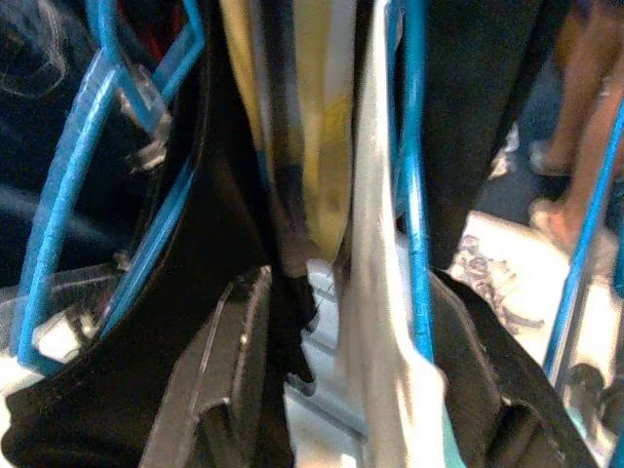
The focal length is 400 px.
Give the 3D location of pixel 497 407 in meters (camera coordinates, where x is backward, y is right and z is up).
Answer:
(-0.067, 0.032, -0.031)

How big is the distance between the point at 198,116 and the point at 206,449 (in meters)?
0.117

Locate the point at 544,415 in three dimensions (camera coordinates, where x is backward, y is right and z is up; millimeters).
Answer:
(-64, 38, -30)

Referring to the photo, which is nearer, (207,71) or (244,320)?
(244,320)

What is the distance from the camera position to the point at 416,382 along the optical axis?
80 millimetres

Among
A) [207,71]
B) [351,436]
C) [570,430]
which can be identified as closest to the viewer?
[570,430]

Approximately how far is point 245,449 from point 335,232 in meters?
0.127

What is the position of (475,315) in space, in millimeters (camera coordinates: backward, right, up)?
(-83, 35, -18)

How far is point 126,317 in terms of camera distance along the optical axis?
0.446 feet

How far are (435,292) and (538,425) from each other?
0.031m

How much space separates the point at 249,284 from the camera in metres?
0.092

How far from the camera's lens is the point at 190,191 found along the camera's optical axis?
0.138 m

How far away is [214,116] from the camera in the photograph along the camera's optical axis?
0.146 m

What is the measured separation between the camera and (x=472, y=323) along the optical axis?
78 millimetres

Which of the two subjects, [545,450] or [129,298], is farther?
[129,298]

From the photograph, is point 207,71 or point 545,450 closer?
point 545,450

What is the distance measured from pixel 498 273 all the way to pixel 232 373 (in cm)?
102.7

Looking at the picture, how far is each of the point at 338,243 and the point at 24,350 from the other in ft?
0.425

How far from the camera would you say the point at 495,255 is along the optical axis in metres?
1.003

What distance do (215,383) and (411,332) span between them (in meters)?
0.041

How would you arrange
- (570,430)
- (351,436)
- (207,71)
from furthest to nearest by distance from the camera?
(351,436), (207,71), (570,430)

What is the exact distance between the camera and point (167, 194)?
14.4cm

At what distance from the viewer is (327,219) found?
187 mm
